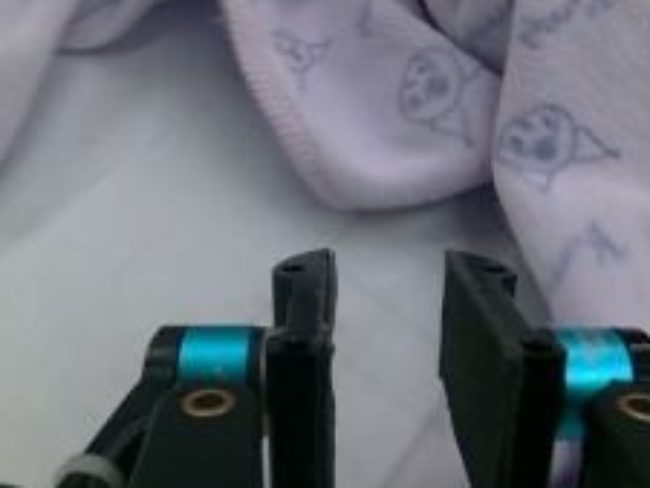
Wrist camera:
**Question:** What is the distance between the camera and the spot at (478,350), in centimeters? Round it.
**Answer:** 8 centimeters

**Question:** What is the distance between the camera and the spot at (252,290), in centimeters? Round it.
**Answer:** 16 centimeters

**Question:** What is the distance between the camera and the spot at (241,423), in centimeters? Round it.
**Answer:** 7 centimeters

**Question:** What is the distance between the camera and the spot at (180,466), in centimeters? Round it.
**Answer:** 6 centimeters

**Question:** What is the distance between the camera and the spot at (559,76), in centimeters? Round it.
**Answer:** 15 centimeters

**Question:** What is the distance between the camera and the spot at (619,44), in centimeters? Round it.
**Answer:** 16 centimeters

